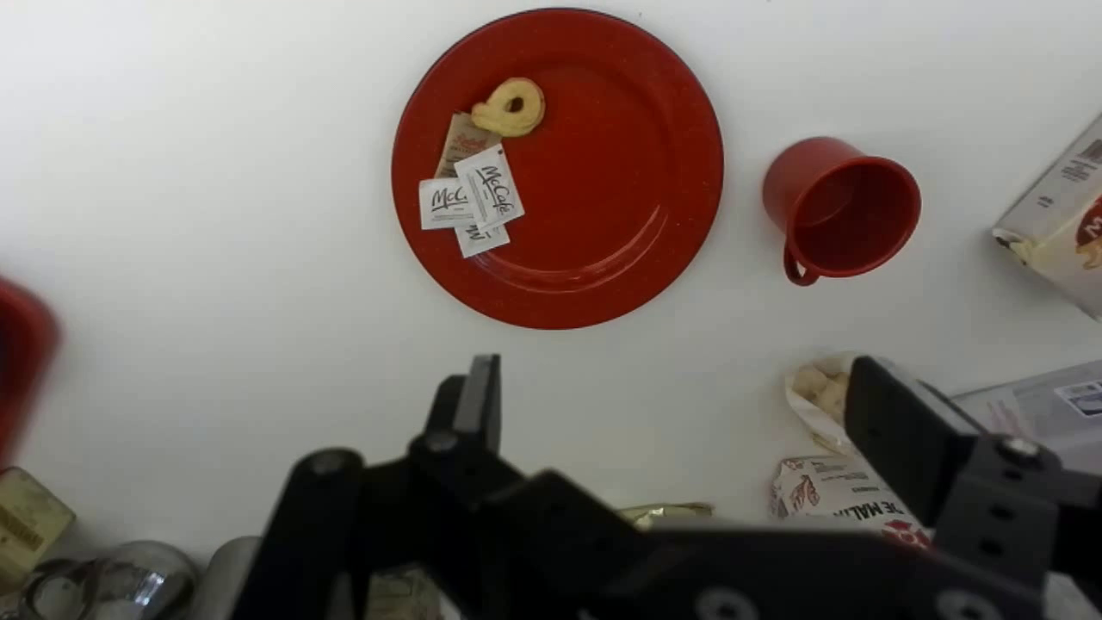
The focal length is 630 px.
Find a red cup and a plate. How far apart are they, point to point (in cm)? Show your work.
Red cup: pixel (796, 185), depth ≈ 45.9 cm
Plate: pixel (603, 163), depth ≈ 51.5 cm
Difference across the image ≈ 13.9 cm
Depth difference = 51.5 - 45.9 = 5.6 cm
Straight-line distance = √(difference across the image² + depth difference²) = √(13.9² + 5.6²) = 15.0 cm
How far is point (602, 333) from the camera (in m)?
0.60
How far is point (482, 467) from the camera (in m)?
0.11
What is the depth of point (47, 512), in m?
0.70
